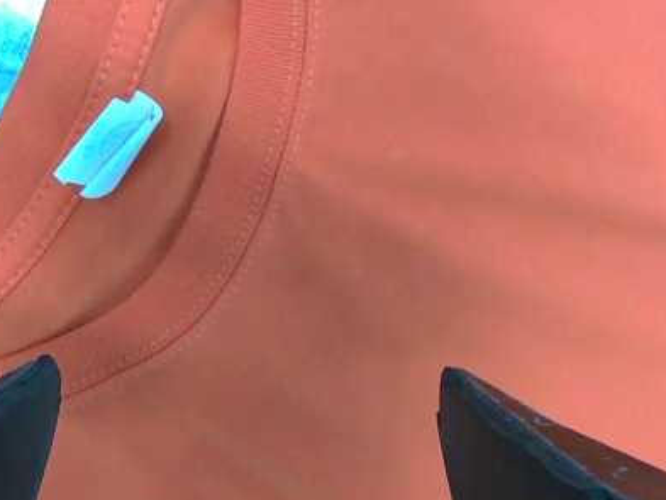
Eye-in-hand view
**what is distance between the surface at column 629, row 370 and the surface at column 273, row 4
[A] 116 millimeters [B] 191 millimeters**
B

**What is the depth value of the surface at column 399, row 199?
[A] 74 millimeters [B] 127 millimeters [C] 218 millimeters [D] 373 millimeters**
C

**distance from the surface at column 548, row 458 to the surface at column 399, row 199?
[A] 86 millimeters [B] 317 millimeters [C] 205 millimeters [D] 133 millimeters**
D

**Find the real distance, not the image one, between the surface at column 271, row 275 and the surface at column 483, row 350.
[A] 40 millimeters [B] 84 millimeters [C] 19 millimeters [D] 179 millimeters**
B

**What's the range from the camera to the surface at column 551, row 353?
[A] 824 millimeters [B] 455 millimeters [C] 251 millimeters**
C

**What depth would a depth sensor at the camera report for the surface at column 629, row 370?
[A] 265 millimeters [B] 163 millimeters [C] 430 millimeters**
A

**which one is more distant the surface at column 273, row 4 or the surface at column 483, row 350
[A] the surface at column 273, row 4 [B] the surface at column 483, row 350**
B

